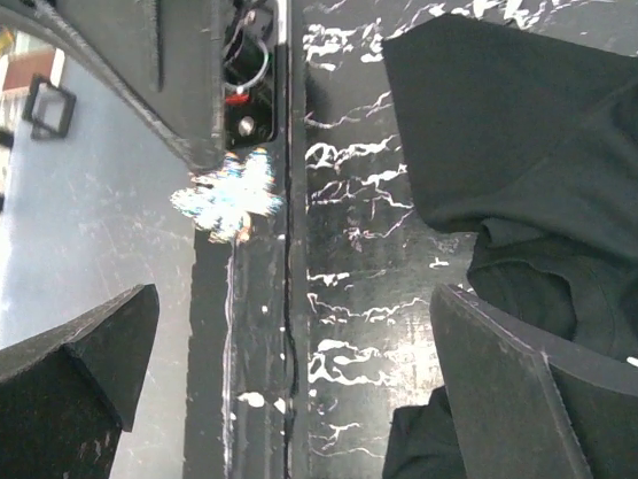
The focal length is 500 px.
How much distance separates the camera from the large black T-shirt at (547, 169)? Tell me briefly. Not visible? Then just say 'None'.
0.42 m or so.
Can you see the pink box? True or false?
false
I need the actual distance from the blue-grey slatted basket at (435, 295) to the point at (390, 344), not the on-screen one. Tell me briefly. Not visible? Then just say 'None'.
None
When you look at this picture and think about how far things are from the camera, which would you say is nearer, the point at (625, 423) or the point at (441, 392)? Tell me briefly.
It looks like the point at (625, 423) is nearer.
